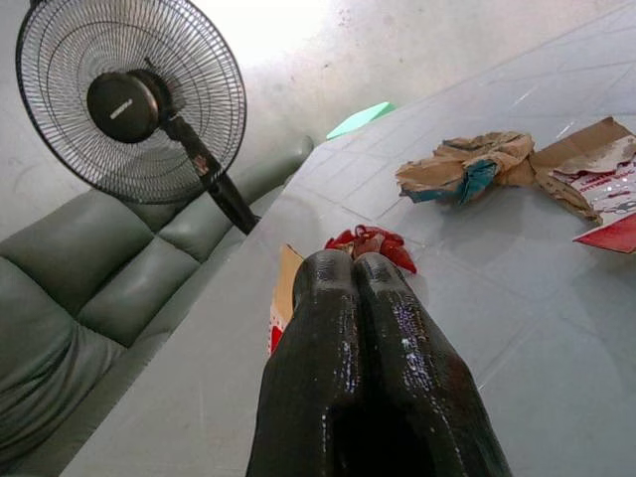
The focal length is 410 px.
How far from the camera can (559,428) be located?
166 mm

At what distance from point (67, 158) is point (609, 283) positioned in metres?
0.910

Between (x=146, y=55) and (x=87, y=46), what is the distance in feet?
0.311

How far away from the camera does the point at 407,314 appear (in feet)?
0.229

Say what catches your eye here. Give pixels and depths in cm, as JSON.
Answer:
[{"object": "standing fan", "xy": [129, 98], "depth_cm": 72.7}]

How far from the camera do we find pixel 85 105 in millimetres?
742

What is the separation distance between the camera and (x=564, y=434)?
163 mm

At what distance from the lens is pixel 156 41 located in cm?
72.5

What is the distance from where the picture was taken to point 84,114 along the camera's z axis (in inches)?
29.57

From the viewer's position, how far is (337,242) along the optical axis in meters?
0.363

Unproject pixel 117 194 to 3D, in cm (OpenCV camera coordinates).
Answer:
(-42.4, -9.2, 84.9)

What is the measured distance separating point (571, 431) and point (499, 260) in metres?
0.128

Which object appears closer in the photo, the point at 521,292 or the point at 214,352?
the point at 521,292

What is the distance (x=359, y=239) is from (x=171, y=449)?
0.214 meters

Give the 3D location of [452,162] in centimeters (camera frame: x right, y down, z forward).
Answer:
(11.7, -6.6, 35.2)

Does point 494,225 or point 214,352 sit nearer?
point 494,225

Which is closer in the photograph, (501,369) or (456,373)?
(456,373)

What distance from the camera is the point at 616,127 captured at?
30.6 centimetres
